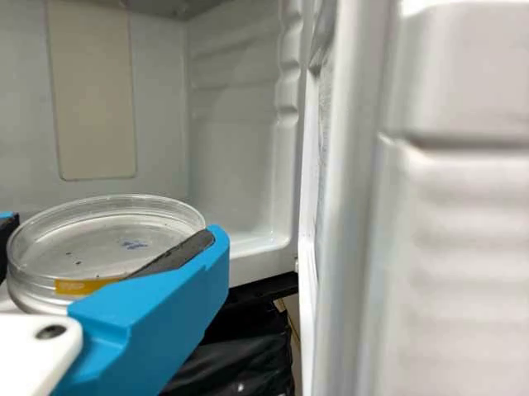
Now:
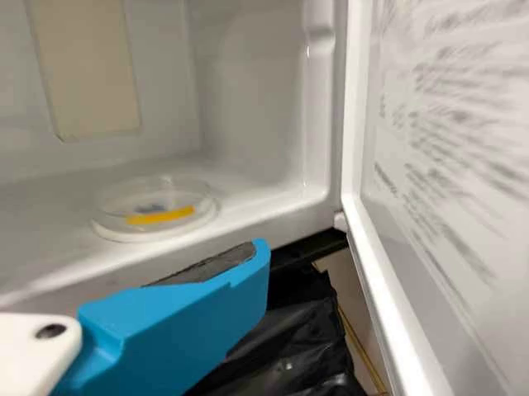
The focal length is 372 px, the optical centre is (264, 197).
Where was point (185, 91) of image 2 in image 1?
[178, 145]
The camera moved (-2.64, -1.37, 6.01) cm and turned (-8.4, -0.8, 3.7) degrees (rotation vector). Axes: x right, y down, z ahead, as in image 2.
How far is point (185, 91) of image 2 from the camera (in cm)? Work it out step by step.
In image 1: (178, 145)
Lens distortion: small
Without the rotation = (178, 145) rotated by (8.4, 0.8, -3.7) degrees = (176, 94)
Shift in x = 176 - 185 = -9 px, too small to triangulate
Depth by eye ≈ 49.0 cm
